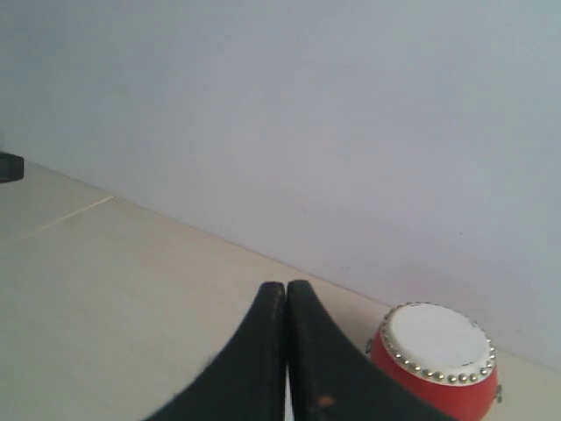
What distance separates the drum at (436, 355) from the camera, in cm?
47.4
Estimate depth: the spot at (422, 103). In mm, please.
531
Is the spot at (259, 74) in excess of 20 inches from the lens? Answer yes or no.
yes
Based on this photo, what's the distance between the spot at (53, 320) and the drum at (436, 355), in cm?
54.4
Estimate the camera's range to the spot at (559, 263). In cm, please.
52.3
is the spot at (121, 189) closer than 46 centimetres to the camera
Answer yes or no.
no
